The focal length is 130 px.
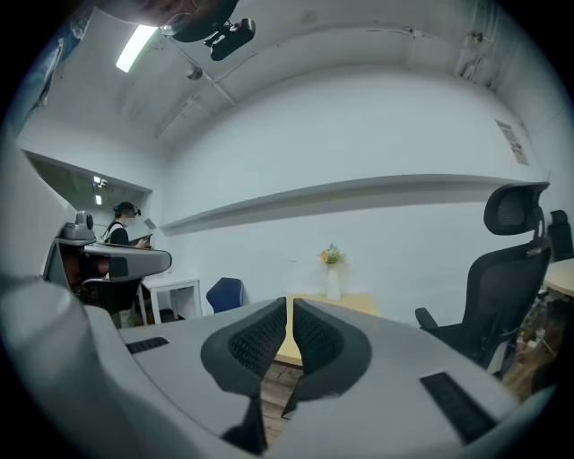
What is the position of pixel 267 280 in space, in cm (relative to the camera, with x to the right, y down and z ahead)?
(-18.7, 43.7, 113.5)

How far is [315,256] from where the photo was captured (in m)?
1.01

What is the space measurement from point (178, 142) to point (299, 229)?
339.4 centimetres

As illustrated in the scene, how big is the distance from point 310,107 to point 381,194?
1.05 meters

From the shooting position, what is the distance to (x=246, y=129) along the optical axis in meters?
1.31

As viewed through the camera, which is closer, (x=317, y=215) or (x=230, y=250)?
(x=317, y=215)

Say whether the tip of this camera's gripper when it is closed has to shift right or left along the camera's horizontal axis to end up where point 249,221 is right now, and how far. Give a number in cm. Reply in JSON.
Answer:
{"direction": "left", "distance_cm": 37.8}

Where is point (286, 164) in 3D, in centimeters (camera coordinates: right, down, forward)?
(-2.1, -52.7, 102.3)

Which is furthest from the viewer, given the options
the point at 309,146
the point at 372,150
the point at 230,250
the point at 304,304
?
the point at 230,250

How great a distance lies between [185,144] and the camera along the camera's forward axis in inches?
78.62

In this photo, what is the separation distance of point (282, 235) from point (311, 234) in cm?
25.4

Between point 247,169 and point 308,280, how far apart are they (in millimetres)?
1100

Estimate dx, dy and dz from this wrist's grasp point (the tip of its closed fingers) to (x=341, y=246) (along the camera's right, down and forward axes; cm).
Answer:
(38.8, 7.1, 84.6)

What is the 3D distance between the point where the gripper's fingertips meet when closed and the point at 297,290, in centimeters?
102.0

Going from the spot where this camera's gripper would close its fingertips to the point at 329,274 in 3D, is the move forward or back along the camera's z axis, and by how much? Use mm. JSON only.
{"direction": "forward", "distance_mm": 739}

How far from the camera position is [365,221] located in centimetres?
91.1

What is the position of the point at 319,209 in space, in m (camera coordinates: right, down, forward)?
(0.242, -0.165, 1.052)

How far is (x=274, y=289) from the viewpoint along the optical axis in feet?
3.61

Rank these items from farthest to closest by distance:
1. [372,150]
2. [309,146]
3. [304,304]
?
1. [309,146]
2. [372,150]
3. [304,304]

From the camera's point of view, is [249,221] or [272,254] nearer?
[272,254]

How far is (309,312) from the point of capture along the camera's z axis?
0.09 metres

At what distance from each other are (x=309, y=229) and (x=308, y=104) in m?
1.24

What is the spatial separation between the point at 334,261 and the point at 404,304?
0.64 meters

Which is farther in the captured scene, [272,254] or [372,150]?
[272,254]

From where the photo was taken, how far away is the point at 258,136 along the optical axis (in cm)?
120.6

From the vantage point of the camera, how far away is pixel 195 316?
4.802 ft

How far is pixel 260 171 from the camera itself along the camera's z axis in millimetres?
1111
